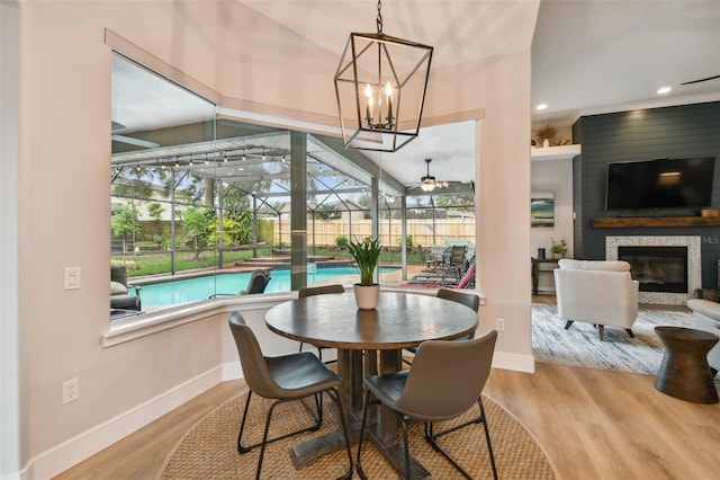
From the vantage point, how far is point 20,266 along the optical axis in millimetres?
1620

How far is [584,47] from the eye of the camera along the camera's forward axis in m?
4.03

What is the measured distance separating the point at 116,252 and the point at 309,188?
1831 mm

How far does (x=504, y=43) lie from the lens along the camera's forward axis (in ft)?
9.86

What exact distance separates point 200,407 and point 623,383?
11.3 feet

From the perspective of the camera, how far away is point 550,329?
4.41 m

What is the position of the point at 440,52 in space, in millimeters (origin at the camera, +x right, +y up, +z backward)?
(785, 1828, -3205)

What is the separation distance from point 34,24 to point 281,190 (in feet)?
6.63

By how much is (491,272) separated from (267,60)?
9.50 ft

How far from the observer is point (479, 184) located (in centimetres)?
326

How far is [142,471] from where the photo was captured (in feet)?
5.79

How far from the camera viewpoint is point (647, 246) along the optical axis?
5.88 metres

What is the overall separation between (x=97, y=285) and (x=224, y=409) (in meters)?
1.18

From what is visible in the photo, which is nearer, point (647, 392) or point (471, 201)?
point (647, 392)

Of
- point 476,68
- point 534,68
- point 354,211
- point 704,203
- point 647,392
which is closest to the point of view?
point 647,392

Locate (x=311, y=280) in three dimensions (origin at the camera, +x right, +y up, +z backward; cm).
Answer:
(-52, -43, -352)

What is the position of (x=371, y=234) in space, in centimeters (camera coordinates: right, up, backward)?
(14, 6, -395)

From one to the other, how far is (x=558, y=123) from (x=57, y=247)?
798 cm

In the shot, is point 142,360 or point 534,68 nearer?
point 142,360

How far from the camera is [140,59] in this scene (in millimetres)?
2156

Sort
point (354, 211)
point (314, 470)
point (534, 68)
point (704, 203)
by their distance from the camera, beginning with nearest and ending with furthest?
point (314, 470) < point (354, 211) < point (534, 68) < point (704, 203)

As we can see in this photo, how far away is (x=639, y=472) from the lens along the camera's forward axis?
1746mm

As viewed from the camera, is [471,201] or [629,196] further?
[629,196]
